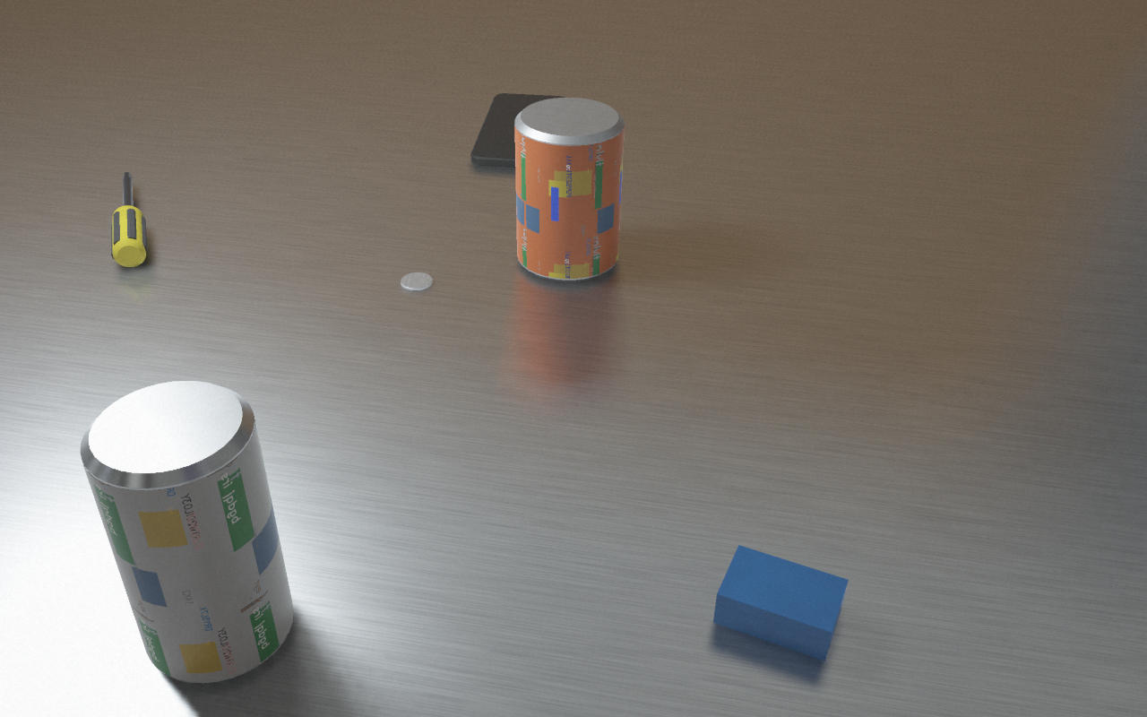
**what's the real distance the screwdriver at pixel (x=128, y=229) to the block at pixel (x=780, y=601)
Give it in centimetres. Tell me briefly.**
Best guess: 53.1 cm.

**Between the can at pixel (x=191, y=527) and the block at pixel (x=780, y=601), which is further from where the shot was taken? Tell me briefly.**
I'd go with the block.

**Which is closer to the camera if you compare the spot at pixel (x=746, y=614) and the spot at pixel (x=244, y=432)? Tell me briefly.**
The spot at pixel (x=244, y=432).

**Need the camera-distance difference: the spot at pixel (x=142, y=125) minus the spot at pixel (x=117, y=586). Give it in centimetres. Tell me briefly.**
44.6 cm farther.

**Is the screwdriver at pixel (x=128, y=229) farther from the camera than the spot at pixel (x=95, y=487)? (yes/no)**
Yes

